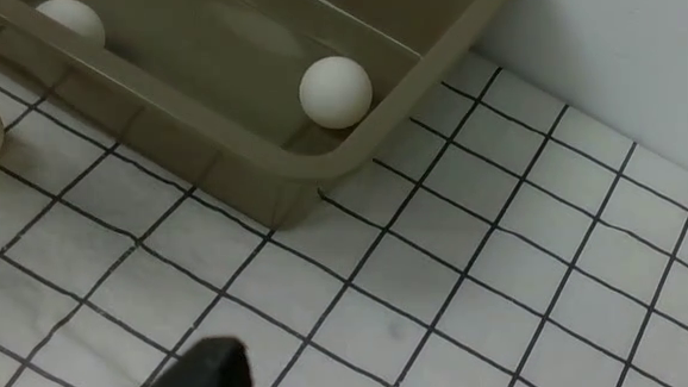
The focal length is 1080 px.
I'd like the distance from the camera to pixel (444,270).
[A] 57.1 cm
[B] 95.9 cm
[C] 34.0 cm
A
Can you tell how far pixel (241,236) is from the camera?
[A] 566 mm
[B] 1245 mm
A
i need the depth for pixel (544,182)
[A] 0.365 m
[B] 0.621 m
B
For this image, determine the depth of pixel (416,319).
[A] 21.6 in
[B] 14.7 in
A
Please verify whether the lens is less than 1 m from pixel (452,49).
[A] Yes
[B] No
A
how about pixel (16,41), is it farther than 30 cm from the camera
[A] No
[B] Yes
B
